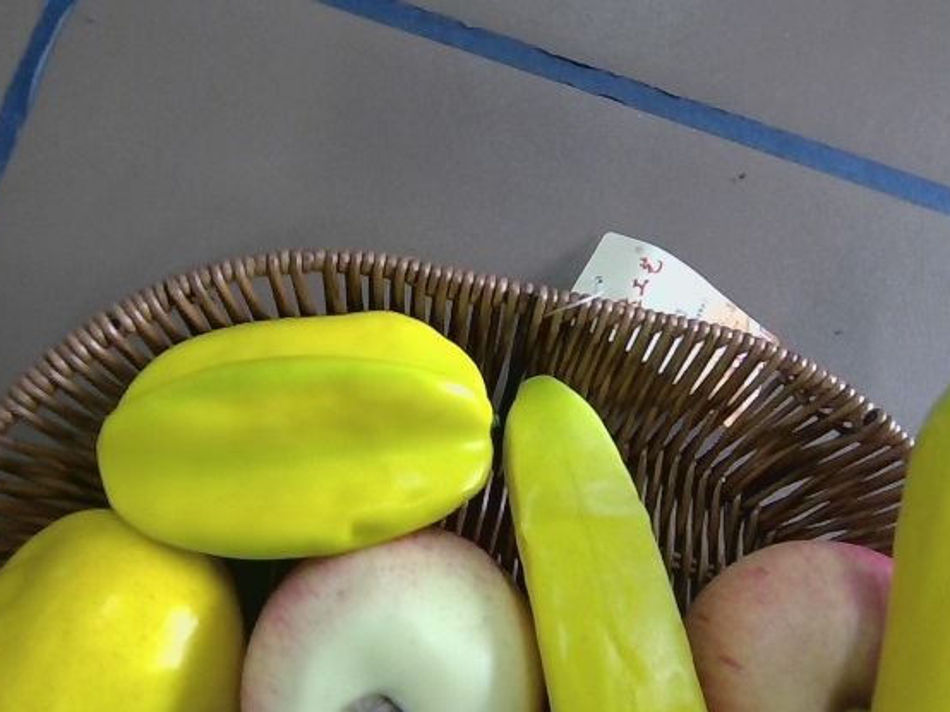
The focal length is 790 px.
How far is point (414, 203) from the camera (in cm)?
27.2
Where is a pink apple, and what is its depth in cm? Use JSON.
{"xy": [395, 699], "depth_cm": 17.8}
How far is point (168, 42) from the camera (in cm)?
27.2
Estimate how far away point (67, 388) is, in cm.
21.7
